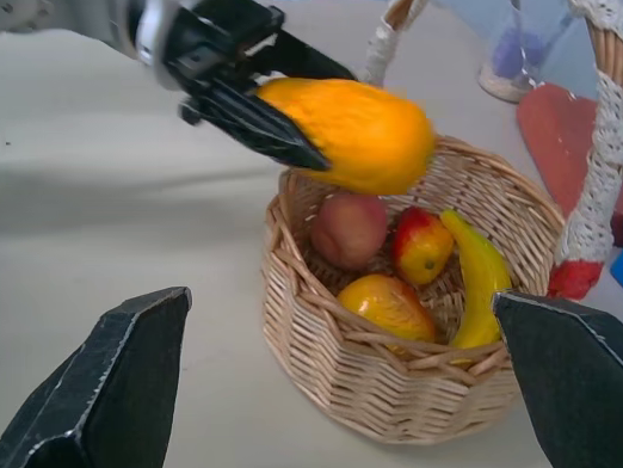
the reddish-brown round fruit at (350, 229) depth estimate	13in
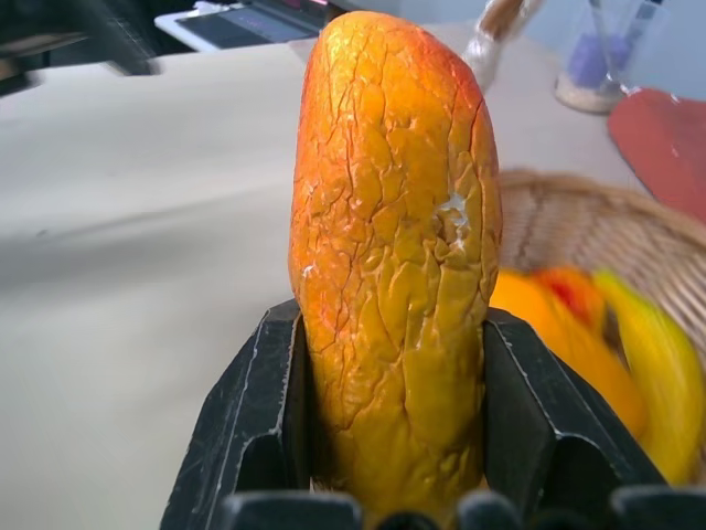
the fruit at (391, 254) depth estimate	3in
